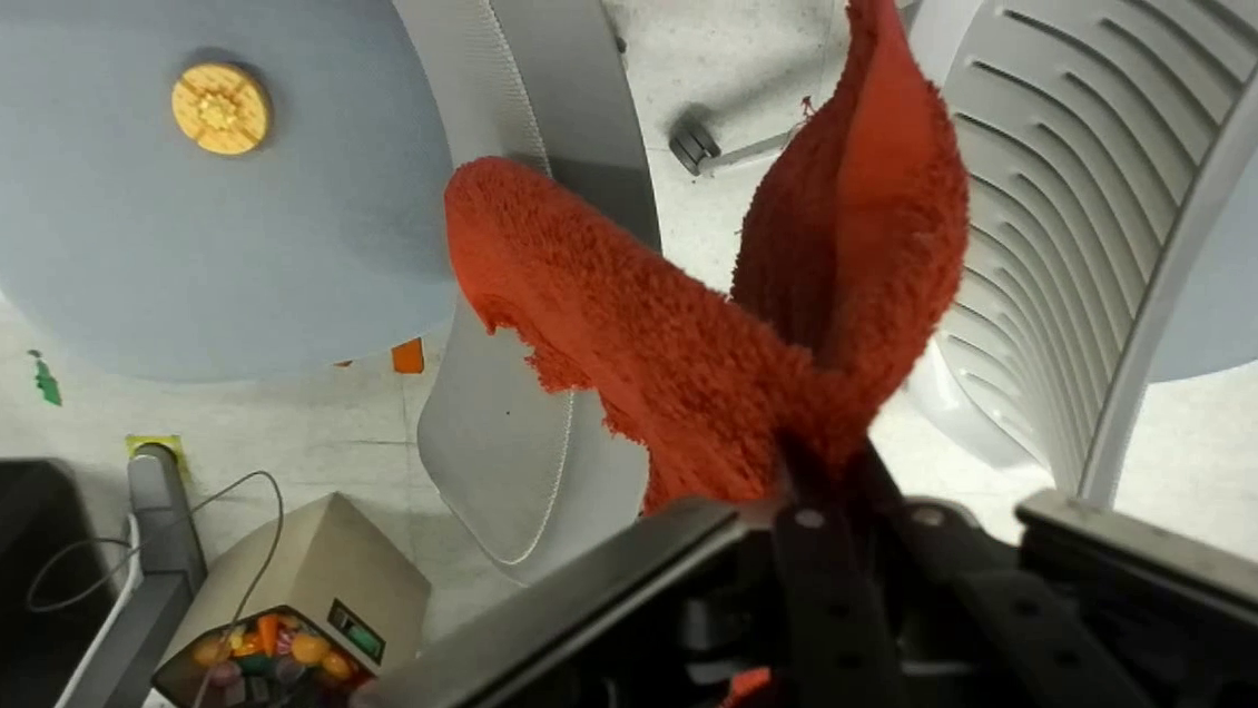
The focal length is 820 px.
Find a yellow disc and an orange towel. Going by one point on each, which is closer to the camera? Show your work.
Yellow disc: pixel (220, 98), depth ≈ 66.6 cm
Orange towel: pixel (715, 371), depth ≈ 16.4 cm
Compare the depths: 16.4 < 66.6
Closer: orange towel
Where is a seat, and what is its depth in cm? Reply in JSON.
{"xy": [1146, 109], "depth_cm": 40.3}
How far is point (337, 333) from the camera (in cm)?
79.2
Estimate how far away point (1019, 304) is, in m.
0.572
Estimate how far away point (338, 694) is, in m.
1.344
